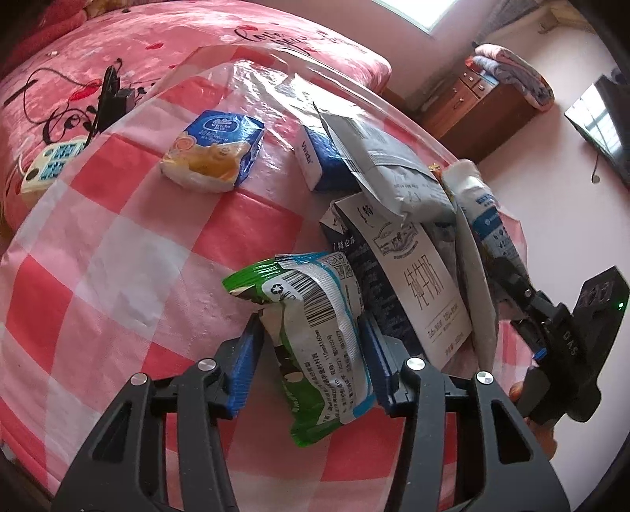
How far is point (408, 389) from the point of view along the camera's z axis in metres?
0.066

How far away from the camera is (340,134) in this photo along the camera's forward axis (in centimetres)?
13.2

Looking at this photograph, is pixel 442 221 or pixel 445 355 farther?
pixel 442 221

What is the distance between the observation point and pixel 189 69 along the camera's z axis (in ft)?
0.651

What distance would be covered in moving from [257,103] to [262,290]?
190 mm

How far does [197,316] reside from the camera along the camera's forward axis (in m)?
0.113

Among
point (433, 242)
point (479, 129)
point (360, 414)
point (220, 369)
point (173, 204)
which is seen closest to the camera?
point (220, 369)

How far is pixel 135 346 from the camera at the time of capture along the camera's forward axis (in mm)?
92

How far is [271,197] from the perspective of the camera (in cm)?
15.9

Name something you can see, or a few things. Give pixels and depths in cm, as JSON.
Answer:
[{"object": "tablecloth", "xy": [118, 256], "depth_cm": 10.3}, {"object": "box", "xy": [315, 158], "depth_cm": 16.0}]

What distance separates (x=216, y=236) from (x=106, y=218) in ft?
0.244

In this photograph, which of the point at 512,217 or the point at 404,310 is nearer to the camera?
the point at 404,310

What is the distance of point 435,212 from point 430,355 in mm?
93

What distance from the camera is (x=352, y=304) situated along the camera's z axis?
0.354 feet

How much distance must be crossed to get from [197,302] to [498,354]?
1.025 feet

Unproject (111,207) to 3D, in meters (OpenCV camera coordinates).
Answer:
(-0.124, -0.031, 0.109)

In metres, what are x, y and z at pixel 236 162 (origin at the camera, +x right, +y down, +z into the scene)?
(-0.047, -0.060, 0.139)

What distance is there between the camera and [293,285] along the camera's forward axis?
9.9 centimetres
